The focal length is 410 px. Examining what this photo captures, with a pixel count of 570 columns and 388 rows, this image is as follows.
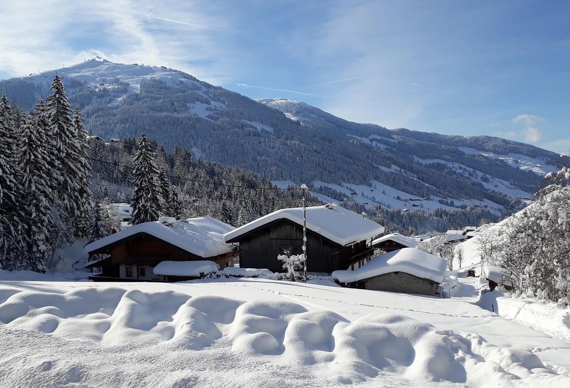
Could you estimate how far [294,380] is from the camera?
5.54 metres

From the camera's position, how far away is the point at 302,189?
87.7 feet

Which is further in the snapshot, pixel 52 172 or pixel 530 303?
pixel 52 172

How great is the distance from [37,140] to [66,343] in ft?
104

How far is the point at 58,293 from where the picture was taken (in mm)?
9214

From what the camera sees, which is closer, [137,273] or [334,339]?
[334,339]

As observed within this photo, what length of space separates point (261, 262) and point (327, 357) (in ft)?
83.1

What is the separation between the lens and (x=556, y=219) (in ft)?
54.4

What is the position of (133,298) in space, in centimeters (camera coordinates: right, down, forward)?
(-310, 216, 874)

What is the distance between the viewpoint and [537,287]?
705 inches

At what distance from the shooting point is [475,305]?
724 inches

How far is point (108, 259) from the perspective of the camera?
3500 centimetres

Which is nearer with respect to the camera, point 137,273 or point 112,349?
point 112,349

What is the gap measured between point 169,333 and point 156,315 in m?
1.01

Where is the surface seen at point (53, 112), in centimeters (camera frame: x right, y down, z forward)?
(-2033, -717, 3779)

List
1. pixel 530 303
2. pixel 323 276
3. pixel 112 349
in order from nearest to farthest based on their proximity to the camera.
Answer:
pixel 112 349, pixel 530 303, pixel 323 276

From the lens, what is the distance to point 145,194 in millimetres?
43435

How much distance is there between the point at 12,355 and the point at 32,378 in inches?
32.3

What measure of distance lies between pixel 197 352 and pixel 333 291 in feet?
38.2

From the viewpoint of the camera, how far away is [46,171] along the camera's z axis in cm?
3451

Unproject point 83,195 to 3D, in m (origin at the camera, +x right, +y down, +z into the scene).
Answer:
(-19.50, 0.20, 41.38)

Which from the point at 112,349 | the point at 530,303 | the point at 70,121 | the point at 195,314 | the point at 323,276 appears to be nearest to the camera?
the point at 112,349

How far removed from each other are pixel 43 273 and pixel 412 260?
27.6m
